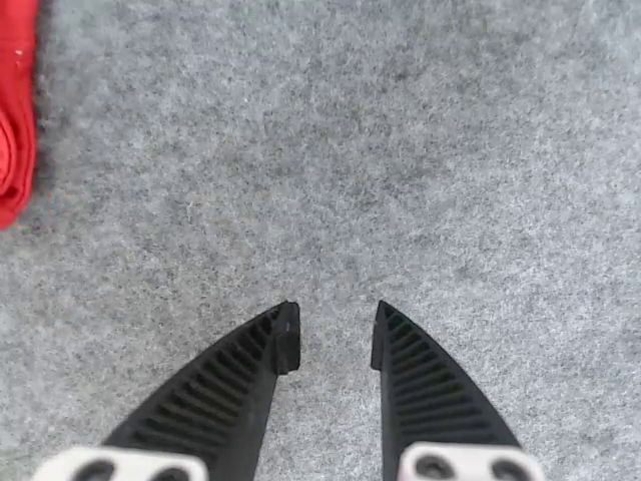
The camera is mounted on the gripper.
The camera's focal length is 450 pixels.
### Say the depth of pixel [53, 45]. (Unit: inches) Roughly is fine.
From where the picture was taken, pixel [53, 45] is about 6 inches away.

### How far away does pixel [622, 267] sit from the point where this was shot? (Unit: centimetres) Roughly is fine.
The distance from the camera to pixel [622, 267] is 19 centimetres.

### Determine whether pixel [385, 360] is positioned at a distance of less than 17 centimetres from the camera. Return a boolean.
True

